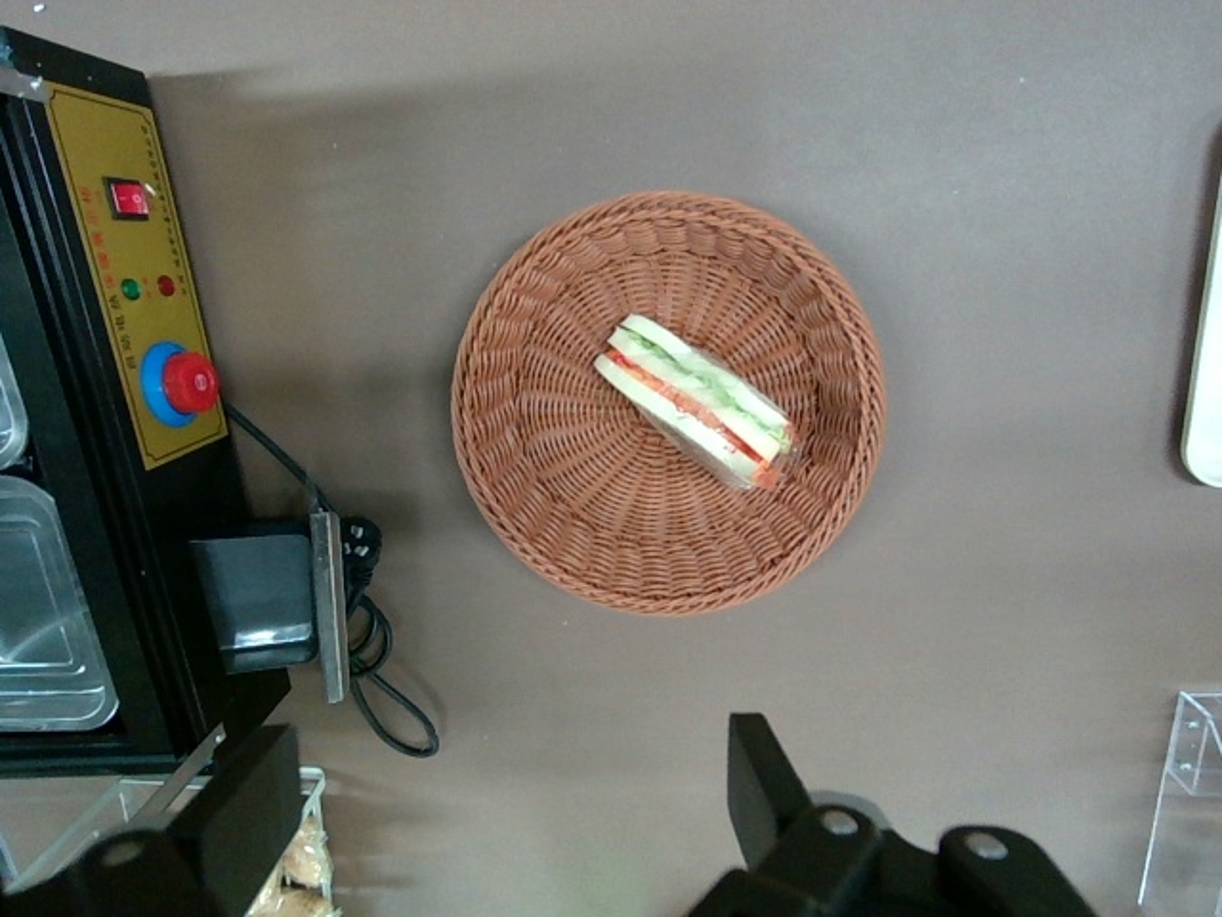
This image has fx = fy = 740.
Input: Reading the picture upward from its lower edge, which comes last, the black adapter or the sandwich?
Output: The sandwich
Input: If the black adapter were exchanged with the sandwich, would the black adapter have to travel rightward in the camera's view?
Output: Yes
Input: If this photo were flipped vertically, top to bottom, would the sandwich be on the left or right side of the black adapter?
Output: Right
